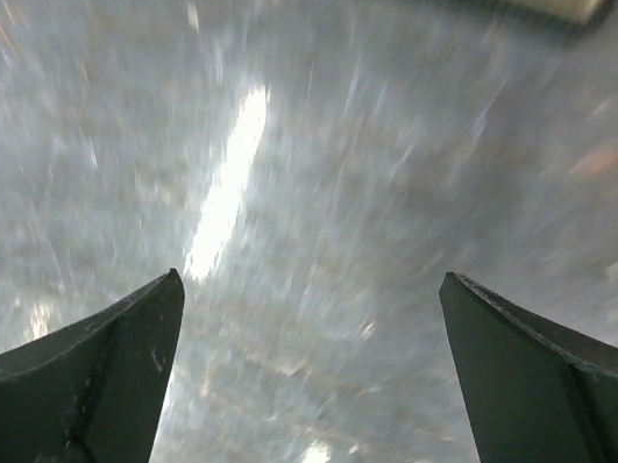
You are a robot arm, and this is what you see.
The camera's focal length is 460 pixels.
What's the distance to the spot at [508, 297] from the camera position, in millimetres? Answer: It's about 247 mm away.
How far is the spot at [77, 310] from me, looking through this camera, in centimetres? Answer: Approximately 31.8 cm.
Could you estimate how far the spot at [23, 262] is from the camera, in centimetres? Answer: Looks like 32.0 cm.
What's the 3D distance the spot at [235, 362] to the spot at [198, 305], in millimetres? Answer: Looks like 44 mm.
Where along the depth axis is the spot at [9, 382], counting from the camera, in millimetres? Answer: That's 68 mm.
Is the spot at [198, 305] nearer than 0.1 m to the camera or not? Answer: no
